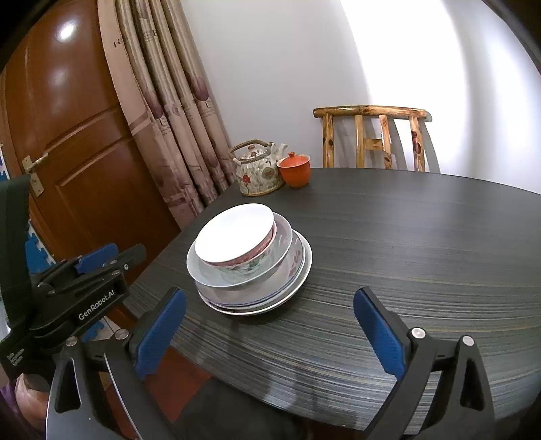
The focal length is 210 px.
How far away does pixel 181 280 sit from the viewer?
0.357 metres

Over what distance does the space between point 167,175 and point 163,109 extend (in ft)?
0.958

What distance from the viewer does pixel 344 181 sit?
1.633 feet

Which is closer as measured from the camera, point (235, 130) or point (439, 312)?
point (439, 312)

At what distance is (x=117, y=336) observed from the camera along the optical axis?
60mm

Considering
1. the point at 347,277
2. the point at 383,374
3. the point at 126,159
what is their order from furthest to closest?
1. the point at 126,159
2. the point at 347,277
3. the point at 383,374

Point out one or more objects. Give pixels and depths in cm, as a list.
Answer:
- pale bowl (237, 274): 23.6 cm
- top bowl (233, 235): 26.0 cm
- plates (291, 288): 24.9 cm

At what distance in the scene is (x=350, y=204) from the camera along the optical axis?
41.1cm

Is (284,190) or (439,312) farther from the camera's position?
(284,190)

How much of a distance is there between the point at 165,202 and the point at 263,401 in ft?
3.088

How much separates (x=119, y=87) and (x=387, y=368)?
1.076 meters

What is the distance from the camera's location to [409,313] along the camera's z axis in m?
0.203

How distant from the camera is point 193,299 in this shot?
31.5cm

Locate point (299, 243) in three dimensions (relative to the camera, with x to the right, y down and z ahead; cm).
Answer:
(4.4, 1.9, 29.5)

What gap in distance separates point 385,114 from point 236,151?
70.3 centimetres

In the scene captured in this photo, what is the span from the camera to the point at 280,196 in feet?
1.687

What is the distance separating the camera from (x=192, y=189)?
0.873 m

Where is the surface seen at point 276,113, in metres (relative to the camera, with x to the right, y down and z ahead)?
(0.031, -0.471, 0.749)
